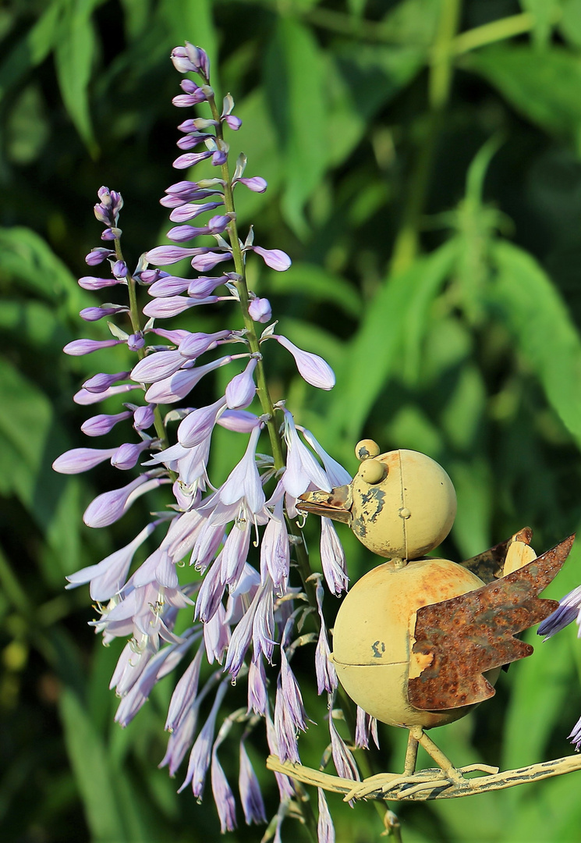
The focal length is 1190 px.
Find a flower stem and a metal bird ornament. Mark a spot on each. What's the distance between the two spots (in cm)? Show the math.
Flower stem: pixel (243, 304), depth ≈ 62.1 cm
Metal bird ornament: pixel (426, 599), depth ≈ 59.4 cm
Gap in the image plane ≈ 17.6 cm
Depth gap = 62.1 − 59.4 = 2.7 cm
Total distance = √(gap in the image plane² + depth gap²) = √(17.6² + 2.7²) = 17.8 cm
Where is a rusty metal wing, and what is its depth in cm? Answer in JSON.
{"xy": [478, 633], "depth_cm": 58.4}
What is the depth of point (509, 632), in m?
0.58
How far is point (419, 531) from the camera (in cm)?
60.4
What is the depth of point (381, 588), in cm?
60.8
